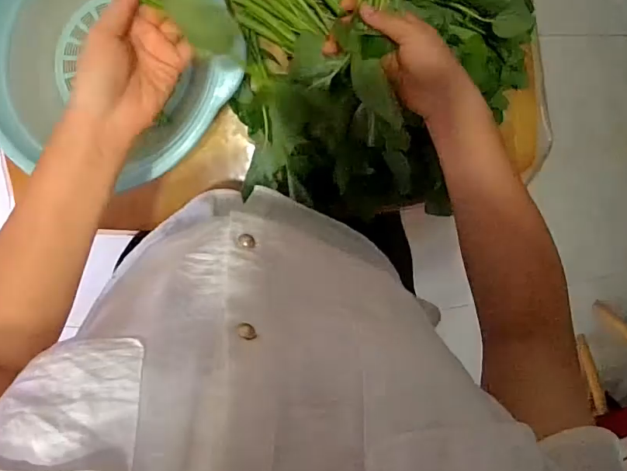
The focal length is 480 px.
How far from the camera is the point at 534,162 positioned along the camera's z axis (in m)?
0.62

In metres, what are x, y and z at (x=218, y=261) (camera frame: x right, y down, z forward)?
(-0.056, 0.016, 0.284)

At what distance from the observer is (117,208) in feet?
1.91

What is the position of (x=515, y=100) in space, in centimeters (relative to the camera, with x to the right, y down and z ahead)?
(27.9, -16.3, 58.1)

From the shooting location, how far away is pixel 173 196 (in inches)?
23.50

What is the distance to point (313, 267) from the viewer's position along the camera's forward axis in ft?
0.96

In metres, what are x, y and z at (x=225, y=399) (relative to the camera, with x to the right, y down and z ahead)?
(-0.034, 0.071, 0.196)

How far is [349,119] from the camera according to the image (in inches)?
18.33

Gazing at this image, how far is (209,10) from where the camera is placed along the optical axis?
0.29 meters

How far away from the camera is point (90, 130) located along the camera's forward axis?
28.6cm

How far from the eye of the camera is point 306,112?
0.38 m

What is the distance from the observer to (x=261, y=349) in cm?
22.3
